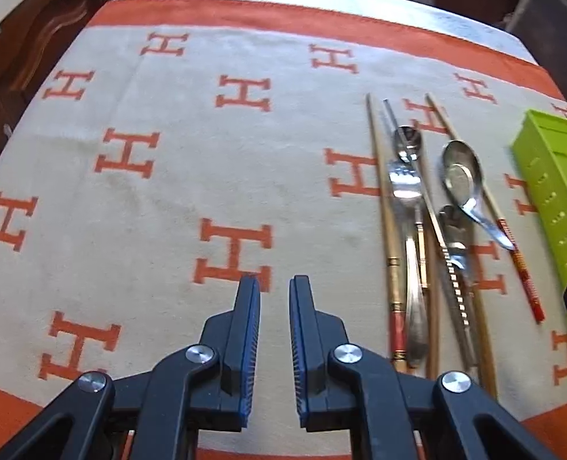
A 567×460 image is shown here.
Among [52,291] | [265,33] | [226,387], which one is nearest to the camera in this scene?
[226,387]

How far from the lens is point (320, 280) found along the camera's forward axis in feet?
0.708

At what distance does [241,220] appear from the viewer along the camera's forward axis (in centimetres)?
22.9

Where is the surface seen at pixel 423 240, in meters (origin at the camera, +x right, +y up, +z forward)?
(0.096, -0.009, 0.231)

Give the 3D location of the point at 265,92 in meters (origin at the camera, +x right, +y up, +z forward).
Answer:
(-0.015, 0.118, 0.289)

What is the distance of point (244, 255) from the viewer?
0.218 meters

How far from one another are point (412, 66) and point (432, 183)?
16.2cm

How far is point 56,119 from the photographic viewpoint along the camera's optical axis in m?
0.249

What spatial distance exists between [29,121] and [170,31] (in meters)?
0.179

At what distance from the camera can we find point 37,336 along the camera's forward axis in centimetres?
17.2

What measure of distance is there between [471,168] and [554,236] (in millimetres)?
101

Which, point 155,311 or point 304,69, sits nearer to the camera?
point 155,311

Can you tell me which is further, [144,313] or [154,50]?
[154,50]

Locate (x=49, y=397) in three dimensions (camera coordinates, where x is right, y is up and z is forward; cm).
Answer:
(-13.4, -10.3, 15.7)

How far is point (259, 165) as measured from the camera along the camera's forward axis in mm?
251

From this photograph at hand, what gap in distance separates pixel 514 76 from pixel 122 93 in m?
0.482

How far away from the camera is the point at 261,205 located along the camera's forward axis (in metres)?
0.236

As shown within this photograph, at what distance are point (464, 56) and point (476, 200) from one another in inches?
9.51

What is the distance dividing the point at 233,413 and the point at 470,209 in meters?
0.249

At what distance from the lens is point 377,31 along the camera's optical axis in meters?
0.369

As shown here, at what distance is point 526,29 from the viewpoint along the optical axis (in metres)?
0.760

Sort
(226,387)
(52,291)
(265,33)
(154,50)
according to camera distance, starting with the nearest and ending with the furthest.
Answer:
(226,387), (52,291), (154,50), (265,33)

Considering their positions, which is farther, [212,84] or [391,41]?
[391,41]
